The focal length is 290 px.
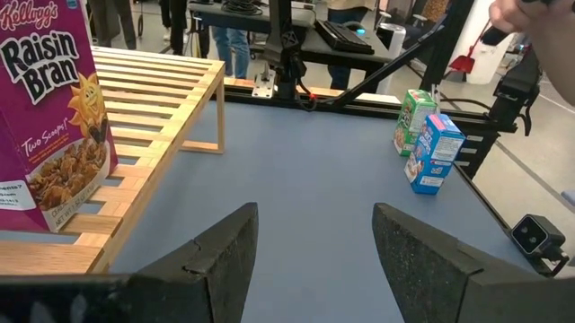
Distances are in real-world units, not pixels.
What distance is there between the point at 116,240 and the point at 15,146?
7.4 cm

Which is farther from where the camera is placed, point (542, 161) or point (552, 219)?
point (542, 161)

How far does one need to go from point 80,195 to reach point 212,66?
12.20 inches

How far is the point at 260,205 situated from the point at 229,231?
1.226 ft

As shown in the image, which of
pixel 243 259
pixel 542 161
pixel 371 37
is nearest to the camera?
pixel 243 259

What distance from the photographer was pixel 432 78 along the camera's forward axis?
72.0 centimetres

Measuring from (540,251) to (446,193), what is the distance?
158 mm

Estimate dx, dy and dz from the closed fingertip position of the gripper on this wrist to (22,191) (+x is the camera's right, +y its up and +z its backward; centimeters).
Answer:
(-14.0, 0.6, -3.0)

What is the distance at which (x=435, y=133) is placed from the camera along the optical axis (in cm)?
47.1

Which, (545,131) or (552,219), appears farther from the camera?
(545,131)

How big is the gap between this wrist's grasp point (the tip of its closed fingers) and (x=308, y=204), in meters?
0.358

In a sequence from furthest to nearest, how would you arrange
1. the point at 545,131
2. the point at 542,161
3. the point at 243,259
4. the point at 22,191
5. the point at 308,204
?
the point at 545,131
the point at 542,161
the point at 308,204
the point at 22,191
the point at 243,259

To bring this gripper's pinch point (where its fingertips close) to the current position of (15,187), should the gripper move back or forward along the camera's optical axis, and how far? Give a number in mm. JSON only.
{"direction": "forward", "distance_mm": 29}

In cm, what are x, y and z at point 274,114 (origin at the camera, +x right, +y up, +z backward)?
(-3.8, 12.2, -71.2)

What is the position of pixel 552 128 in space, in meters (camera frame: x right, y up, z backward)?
(2.814, 0.382, -3.091)

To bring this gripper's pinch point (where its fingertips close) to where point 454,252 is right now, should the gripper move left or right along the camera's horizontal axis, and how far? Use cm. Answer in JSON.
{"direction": "right", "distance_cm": 2.8}

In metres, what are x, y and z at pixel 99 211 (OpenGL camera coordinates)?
(-0.122, -0.030, -0.185)

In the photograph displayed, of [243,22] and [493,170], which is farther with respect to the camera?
[493,170]

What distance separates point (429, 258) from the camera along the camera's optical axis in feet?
0.230

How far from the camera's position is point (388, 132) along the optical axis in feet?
2.319

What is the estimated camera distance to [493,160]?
2.393 meters

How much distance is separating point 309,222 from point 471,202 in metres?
0.307

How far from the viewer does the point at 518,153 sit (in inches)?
100.71

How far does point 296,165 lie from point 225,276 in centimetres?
47.8

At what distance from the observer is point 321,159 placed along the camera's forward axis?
0.574m

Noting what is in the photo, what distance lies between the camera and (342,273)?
1.212ft

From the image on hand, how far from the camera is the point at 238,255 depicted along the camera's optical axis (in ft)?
0.260
